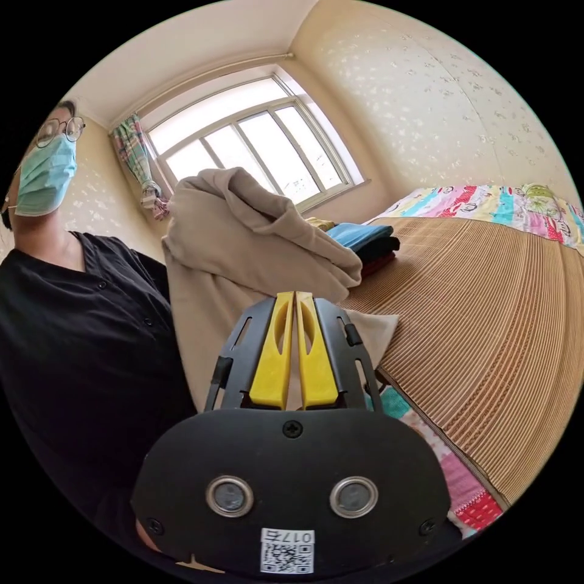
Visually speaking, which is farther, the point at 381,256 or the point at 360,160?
the point at 360,160

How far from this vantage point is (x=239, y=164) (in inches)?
56.84

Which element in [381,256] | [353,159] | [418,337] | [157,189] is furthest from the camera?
[353,159]

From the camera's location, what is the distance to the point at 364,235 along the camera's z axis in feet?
1.89

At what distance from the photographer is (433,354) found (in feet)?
0.90

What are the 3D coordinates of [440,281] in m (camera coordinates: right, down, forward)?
(0.457, -0.050, 0.409)

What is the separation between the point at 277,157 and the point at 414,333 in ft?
6.76

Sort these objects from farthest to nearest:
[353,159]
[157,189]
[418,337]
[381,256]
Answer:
1. [353,159]
2. [157,189]
3. [381,256]
4. [418,337]

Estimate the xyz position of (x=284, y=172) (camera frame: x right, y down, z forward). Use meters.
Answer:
(-0.087, -1.379, 1.589)

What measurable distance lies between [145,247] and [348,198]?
2017 millimetres

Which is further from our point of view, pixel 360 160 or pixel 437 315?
pixel 360 160

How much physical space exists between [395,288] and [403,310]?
117mm

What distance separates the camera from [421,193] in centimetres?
113.3

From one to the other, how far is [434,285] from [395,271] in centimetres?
18.4

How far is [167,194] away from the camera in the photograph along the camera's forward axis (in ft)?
3.93

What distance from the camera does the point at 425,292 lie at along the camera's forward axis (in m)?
0.41

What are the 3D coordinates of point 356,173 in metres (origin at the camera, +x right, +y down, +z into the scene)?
(0.748, -1.434, 1.590)

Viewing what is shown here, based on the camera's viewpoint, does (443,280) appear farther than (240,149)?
No

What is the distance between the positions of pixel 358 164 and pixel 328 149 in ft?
1.40

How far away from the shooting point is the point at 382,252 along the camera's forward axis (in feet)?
1.99

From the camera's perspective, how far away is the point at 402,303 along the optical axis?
1.453 ft

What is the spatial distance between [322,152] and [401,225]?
155.2 cm

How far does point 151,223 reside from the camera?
3.952 ft
